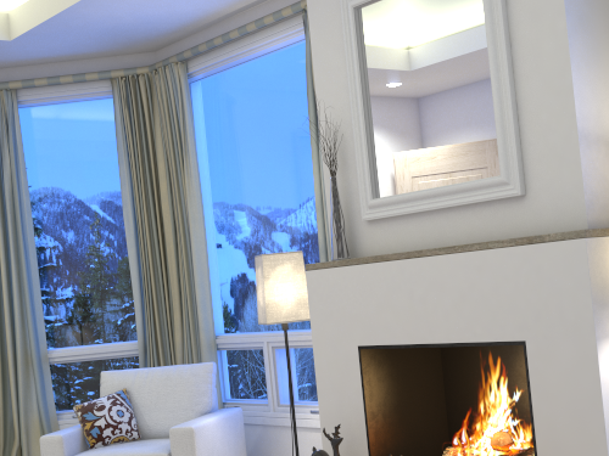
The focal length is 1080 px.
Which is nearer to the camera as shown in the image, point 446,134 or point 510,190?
point 510,190

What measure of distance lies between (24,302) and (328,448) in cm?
254

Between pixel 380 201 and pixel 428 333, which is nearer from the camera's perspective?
pixel 428 333

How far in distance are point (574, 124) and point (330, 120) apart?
126 cm

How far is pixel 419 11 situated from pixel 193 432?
2170mm

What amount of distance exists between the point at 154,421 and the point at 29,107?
2.19 metres

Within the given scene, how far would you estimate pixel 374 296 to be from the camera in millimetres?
4233

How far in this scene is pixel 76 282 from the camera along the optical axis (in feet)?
21.1

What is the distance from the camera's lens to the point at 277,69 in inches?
220

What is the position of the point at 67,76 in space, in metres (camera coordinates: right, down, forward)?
(-1.37, -0.88, 6.33)

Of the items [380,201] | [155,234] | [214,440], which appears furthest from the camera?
[155,234]

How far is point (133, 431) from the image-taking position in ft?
17.6

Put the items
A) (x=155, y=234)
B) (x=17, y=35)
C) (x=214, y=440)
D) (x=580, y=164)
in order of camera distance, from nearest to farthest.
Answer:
(x=580, y=164)
(x=214, y=440)
(x=17, y=35)
(x=155, y=234)

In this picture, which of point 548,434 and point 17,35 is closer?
point 548,434

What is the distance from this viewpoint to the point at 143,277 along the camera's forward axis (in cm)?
628

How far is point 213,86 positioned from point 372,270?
2.19 metres

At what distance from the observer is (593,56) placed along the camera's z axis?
3659 millimetres

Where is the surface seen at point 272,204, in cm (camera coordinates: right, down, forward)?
(-17, -12, 567)

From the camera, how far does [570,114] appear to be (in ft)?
11.8

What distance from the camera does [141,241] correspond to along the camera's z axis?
6.28m

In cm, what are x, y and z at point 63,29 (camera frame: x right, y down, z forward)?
(-125, -103, 570)

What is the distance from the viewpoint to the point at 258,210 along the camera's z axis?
227 inches

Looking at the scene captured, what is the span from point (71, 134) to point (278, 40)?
1.65 m
